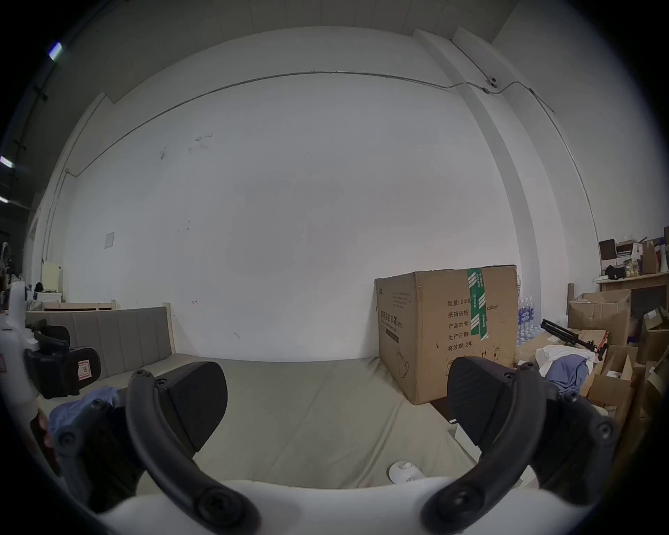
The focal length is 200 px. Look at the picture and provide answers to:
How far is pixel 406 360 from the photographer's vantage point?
27.64 inches

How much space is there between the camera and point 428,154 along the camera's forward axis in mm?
1363

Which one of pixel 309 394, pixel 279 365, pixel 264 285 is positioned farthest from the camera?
pixel 264 285

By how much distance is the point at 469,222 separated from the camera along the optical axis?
1.315m

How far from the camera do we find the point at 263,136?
1333 millimetres

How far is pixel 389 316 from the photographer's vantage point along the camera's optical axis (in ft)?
3.144

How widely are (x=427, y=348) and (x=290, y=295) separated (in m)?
0.860

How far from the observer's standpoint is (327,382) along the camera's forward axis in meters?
0.847

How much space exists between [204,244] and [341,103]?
1665 mm

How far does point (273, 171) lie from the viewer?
4.253 ft

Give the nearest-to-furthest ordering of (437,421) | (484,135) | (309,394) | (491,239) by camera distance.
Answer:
(437,421) < (309,394) < (491,239) < (484,135)

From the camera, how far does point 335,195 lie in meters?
1.288

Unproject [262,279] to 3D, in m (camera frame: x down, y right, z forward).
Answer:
(0.073, -0.461, 1.214)

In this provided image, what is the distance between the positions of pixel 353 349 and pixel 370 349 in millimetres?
109

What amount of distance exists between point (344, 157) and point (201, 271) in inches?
52.19

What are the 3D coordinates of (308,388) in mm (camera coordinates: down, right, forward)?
(543, -114, 785)

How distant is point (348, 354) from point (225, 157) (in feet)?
5.736

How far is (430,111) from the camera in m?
1.445

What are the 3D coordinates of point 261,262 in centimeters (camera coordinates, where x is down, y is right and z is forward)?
(-3.5, -47.2, 122.5)

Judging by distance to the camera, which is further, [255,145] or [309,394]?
[255,145]

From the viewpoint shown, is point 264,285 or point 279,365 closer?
point 279,365

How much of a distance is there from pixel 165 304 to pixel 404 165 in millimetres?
2116

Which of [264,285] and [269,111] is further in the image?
[269,111]
